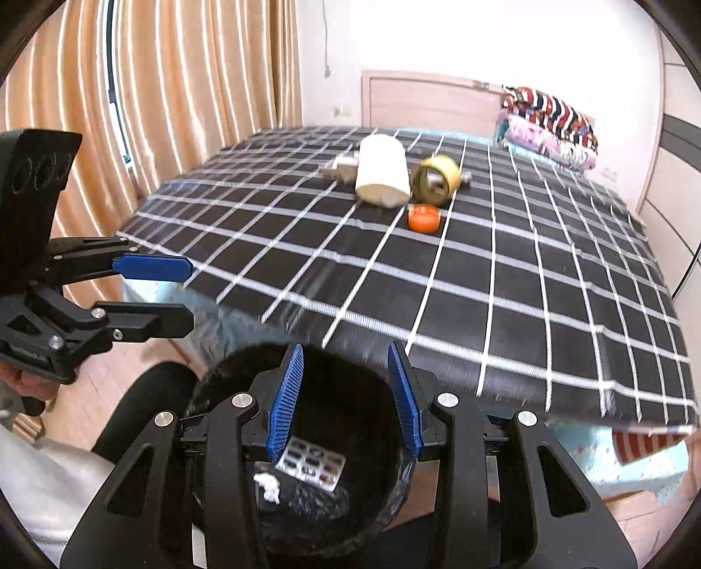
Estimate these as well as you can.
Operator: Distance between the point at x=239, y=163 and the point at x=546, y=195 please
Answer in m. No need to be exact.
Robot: Approximately 0.51 metres.
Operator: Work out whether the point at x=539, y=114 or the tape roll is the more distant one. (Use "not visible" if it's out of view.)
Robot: the point at x=539, y=114
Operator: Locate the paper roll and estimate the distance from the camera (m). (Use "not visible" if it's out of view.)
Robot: x=380, y=174, 0.26 metres
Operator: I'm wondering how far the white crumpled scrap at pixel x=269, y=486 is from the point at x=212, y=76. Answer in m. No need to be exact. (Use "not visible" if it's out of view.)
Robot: Straight line: 1.84 metres.
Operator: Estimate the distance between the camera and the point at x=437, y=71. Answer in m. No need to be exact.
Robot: About 1.38 metres.
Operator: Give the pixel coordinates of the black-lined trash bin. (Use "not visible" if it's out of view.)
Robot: x=376, y=516
